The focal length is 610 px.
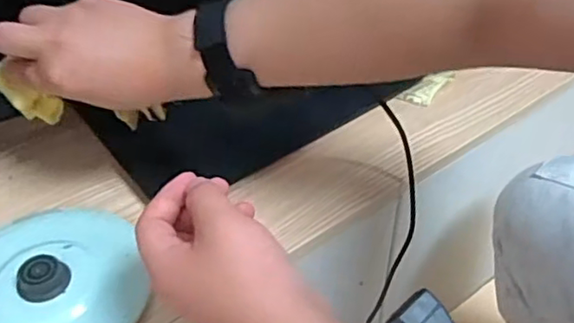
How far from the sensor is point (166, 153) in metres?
0.576

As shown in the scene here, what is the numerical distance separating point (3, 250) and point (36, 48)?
0.540 feet

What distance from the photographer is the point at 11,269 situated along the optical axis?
47.9 cm

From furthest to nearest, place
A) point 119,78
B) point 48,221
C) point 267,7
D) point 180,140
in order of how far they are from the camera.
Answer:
point 180,140 → point 48,221 → point 119,78 → point 267,7

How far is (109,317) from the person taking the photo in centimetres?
45.2

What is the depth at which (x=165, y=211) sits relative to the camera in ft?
1.219

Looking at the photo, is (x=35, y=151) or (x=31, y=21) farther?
(x=35, y=151)

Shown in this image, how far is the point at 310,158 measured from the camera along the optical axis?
57.9 cm

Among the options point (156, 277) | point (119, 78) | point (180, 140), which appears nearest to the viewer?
point (156, 277)

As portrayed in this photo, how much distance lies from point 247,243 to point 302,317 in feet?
0.159

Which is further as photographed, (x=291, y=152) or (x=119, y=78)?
(x=291, y=152)

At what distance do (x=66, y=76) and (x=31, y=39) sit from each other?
3.4 cm

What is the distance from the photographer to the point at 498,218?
1.953ft

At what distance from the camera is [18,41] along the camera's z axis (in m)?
0.445

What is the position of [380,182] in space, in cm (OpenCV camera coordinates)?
(8.7, 2.0, 55.8)

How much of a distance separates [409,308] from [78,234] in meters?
0.306

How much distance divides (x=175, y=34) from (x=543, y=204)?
0.358 metres

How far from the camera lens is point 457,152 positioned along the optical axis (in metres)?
0.604

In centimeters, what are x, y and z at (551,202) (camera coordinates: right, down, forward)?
(24.4, 3.7, 54.5)

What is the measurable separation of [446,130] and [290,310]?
366mm

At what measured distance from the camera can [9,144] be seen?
0.607m

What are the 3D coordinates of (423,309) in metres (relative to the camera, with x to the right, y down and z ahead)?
(0.069, 0.074, 0.297)
